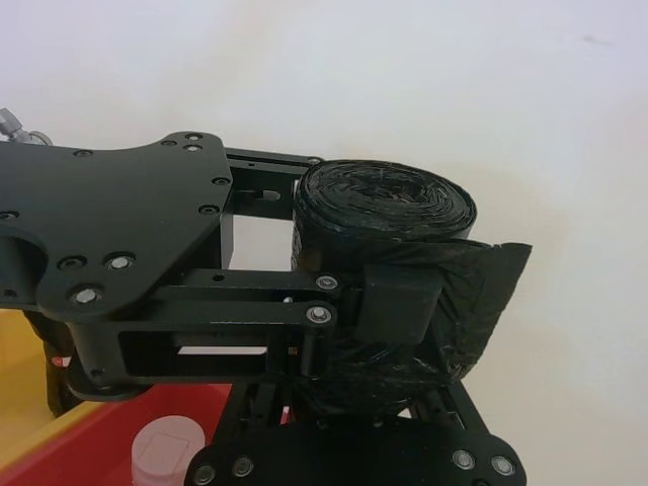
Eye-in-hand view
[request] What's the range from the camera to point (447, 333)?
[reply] Depth: 10.1cm.
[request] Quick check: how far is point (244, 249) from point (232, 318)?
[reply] Straight line: 24.4cm.
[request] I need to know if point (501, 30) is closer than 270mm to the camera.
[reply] yes
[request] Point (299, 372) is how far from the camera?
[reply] It's roughly 9.3cm from the lens.
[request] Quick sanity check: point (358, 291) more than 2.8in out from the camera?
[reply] yes
